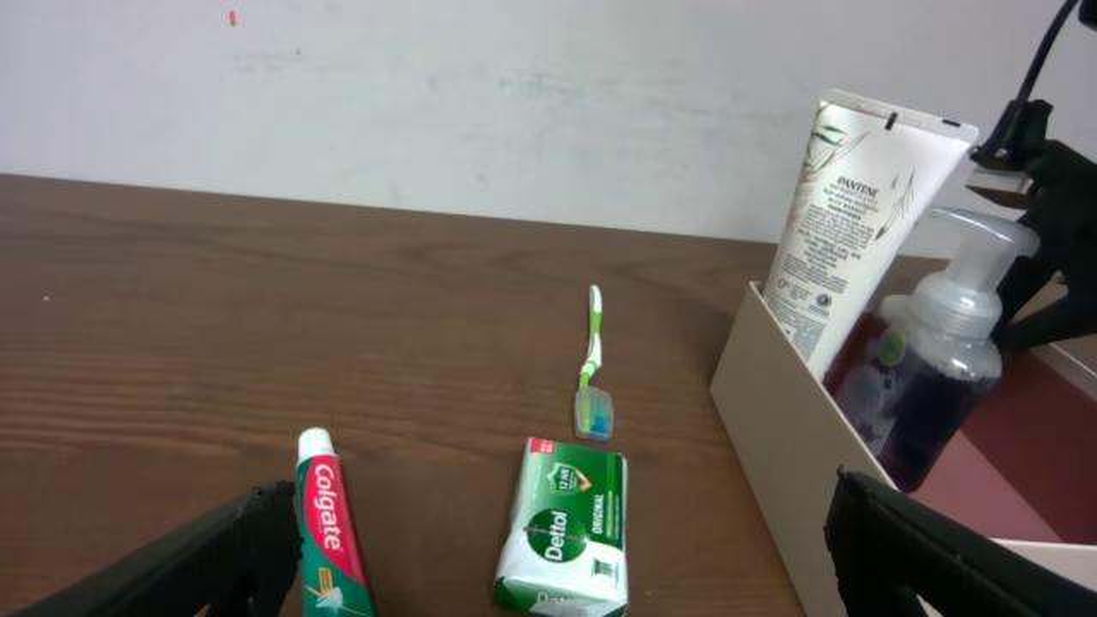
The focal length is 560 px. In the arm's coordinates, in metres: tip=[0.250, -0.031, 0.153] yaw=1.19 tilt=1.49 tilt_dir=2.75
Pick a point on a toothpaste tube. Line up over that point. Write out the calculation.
Toothpaste tube: at (336, 593)
Spot straight below the gripper: below the picture
Error right in the picture: about -0.063 m
Error up in the picture: about 0.069 m
Picture right, in the arm's axes = (cos(yaw), sin(yaw)) = (cos(1.19), sin(1.19)) = (0.372, 0.928)
Picture up, in the arm's axes = (-sin(yaw), cos(yaw)) = (-0.928, 0.372)
Move = error right * picture right + error up * picture up = -0.063 * (0.372, 0.928) + 0.069 * (-0.928, 0.372) = (-0.087, -0.033) m
Target = tip + move = (0.250, -0.031) + (-0.087, -0.033) = (0.163, -0.064) m
Distance to move = sqrt((-0.087)^2 + (-0.033)^2) = 0.093 m
Lined up before the move (within 0.02 m)? 0.093 >= 0.02, so no
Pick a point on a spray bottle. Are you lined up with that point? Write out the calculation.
Spray bottle: at (923, 376)
Spot straight below the gripper: below the picture
Error right in the picture: about 0.219 m
Error up in the picture: about 0.178 m
Picture right, in the arm's axes = (cos(yaw), sin(yaw)) = (cos(1.19), sin(1.19)) = (0.372, 0.928)
Picture up, in the arm's axes = (-sin(yaw), cos(yaw)) = (-0.928, 0.372)
Move = error right * picture right + error up * picture up = 0.219 * (0.372, 0.928) + 0.178 * (-0.928, 0.372) = (-0.084, 0.269) m
Target = tip + move = (0.250, -0.031) + (-0.084, 0.269) = (0.166, 0.238) m
Distance to move = sqrt((-0.084)^2 + 0.269^2) = 0.282 m
Lined up (within 0.02 m)? 0.282 >= 0.02, so no
